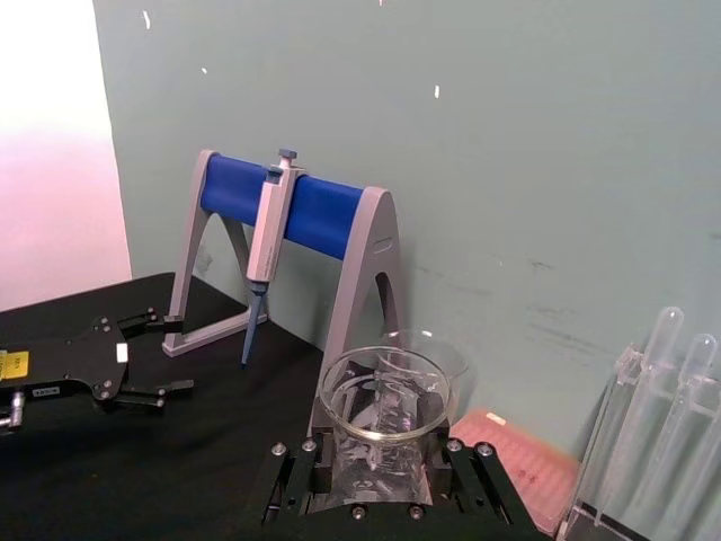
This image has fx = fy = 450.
Measure the point at (490,64) to the point at (480,423), straight line. Measure in cm. Roughly is fine. Answer in a sentence.
That's roughly 34 centimeters.
Can you tell me which is farther away, the point at (480,423) or the point at (277,43)? Tell me briefly.
The point at (277,43).
Which is at a greater distance from the camera, the point at (337,349) or the point at (85,233)? Tell me briefly.
Probably the point at (85,233).
